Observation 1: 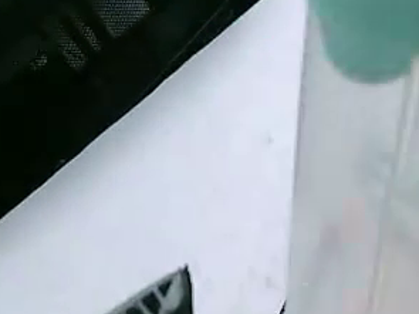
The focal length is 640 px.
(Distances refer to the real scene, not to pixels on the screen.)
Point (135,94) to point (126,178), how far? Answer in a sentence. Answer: The actual distance between point (135,94) and point (126,178) is close to 20.5 cm.
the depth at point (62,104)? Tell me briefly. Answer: The depth at point (62,104) is 65.7 cm.
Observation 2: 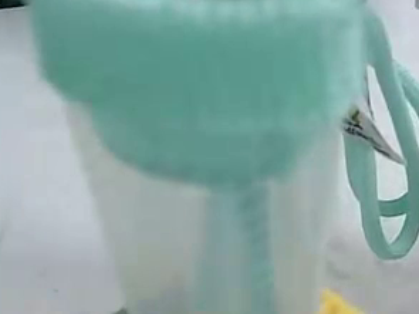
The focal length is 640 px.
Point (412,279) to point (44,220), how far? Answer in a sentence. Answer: A straight line from point (412,279) to point (44,220) would be 17.4 cm long.
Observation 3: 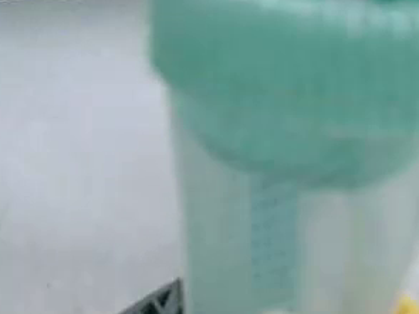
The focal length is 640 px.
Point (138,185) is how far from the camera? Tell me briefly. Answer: From the lens, point (138,185) is about 32.5 cm away.
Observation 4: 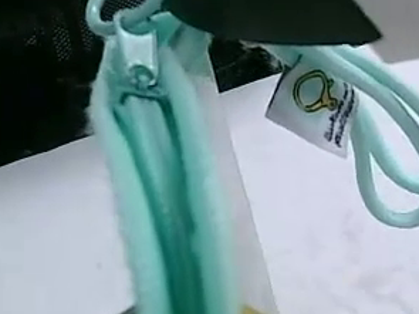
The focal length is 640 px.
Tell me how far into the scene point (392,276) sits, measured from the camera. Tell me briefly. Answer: The depth of point (392,276) is 36.2 cm.
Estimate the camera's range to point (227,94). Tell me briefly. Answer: Along the camera's viewing axis, point (227,94) is 56.6 cm out.
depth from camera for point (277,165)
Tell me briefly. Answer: The distance from the camera to point (277,165) is 46.7 cm.
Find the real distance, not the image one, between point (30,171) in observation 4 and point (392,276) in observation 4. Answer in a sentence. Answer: Point (30,171) in observation 4 and point (392,276) in observation 4 are 29.2 cm apart.
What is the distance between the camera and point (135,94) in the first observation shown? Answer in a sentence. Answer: Point (135,94) in the first observation shown appears at a camera distance of 68.3 cm.
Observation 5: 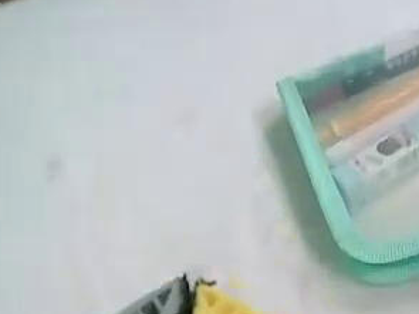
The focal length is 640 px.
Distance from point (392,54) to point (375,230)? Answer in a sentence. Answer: The direct distance between point (375,230) and point (392,54) works out to 11.9 cm.
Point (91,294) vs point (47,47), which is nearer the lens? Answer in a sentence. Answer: Of point (91,294) and point (47,47), nearest the camera position is point (91,294).
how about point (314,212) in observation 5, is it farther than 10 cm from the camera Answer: Yes.
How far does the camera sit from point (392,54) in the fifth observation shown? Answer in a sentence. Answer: Along the camera's viewing axis, point (392,54) in the fifth observation shown is 36.3 cm out.
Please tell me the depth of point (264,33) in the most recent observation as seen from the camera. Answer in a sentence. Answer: The estimated depth of point (264,33) in the most recent observation from the camera is 41.2 cm.
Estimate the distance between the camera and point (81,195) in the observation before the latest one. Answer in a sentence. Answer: The depth at point (81,195) in the observation before the latest one is 47.2 cm.
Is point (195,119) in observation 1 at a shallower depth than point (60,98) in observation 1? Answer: Yes.
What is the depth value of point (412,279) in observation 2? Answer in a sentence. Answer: From the lens, point (412,279) in observation 2 is about 28.0 cm away.
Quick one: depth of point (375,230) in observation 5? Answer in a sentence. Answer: Along the camera's viewing axis, point (375,230) in observation 5 is 29.3 cm out.
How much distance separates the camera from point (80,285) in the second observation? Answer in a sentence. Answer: Point (80,285) in the second observation sits 28.4 cm from the camera.
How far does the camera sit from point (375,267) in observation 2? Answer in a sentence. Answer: From the lens, point (375,267) in observation 2 is about 28.5 cm away.
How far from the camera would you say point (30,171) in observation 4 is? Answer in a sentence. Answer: The distance from the camera to point (30,171) in observation 4 is 50.9 cm.
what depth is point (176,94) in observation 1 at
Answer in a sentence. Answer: Relative to the camera, point (176,94) in observation 1 sits at a depth of 54.8 cm.
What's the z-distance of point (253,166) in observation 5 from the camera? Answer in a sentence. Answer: The distance between the lens and point (253,166) in observation 5 is 34.2 cm.
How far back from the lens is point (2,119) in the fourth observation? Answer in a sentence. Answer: The depth of point (2,119) in the fourth observation is 63.8 cm.
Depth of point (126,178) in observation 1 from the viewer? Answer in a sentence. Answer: Point (126,178) in observation 1 appears at a camera distance of 49.6 cm.
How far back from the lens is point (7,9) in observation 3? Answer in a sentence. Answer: Point (7,9) in observation 3 lies at roughly 44.6 cm from the camera.
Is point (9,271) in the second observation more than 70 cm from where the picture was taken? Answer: No.
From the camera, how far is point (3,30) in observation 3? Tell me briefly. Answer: Point (3,30) in observation 3 is at a depth of 42.7 cm.
